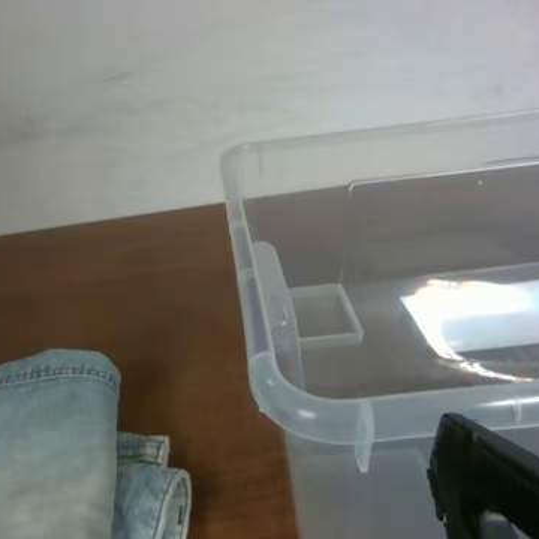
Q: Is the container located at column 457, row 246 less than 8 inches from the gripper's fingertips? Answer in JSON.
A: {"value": false}
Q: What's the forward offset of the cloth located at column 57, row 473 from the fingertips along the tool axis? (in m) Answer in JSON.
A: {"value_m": 0.106}
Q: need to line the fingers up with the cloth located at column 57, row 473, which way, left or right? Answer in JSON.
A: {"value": "left"}
